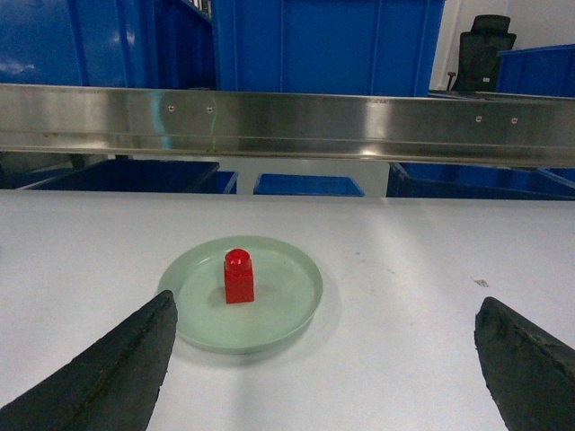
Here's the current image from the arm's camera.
Can you tell how far point (222, 220) is from the camera? (in cm)
~55.2 centimetres

With point (366, 371) as zero, what's the depth of point (39, 271)? (in cm)
~10.5 centimetres

Of point (163, 259) and point (517, 139), which sits deeper in the scene?
point (517, 139)

How much distance separates the camera from point (419, 67)? (in cm)
~52.2 centimetres

